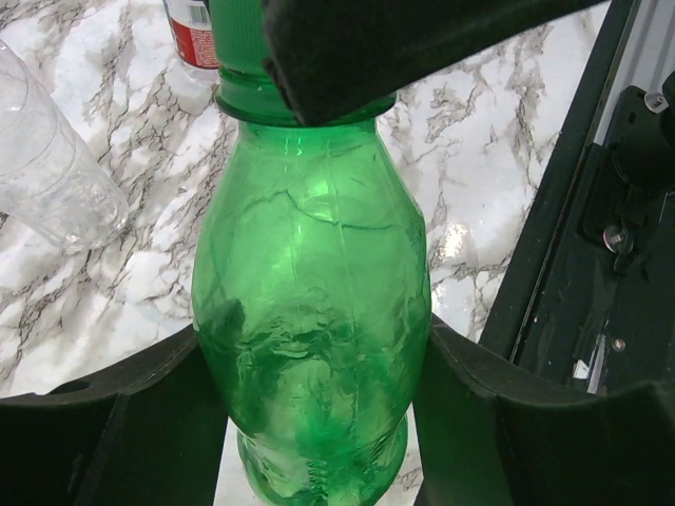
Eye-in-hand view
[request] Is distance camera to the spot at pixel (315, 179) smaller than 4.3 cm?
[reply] no
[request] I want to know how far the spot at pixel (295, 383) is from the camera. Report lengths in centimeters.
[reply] 8.8 cm, roughly.
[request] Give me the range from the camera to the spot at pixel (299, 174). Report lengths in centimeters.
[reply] 8.0 cm, roughly.
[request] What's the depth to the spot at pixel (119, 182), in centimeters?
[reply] That's 33.3 cm.
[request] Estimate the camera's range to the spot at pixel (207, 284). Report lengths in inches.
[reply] 3.4 in from the camera.
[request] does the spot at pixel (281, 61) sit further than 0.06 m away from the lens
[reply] no
